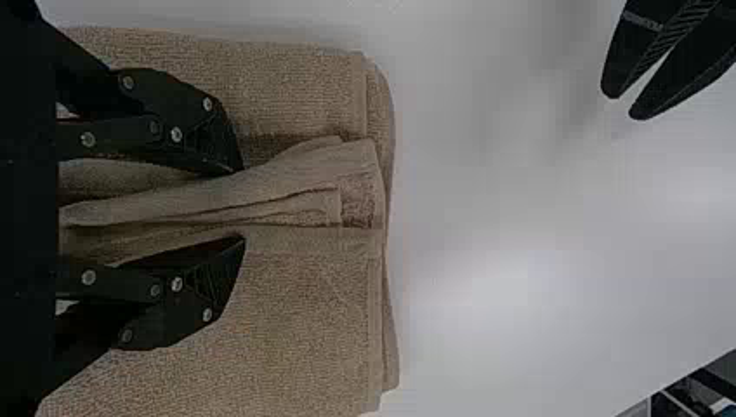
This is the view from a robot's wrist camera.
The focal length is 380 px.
Given the spot at (702, 174) and the spot at (429, 26), return the one closer to the camera.
The spot at (429, 26).

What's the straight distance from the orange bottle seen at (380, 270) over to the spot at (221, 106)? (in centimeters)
Not found.

I want to know how far the spot at (26, 355) is from the spot at (591, 139). (in centimeters)
35.1 centimetres.

What depth does the camera see the towel seen at (304, 330) at? (in centimeters)
24.1 centimetres.

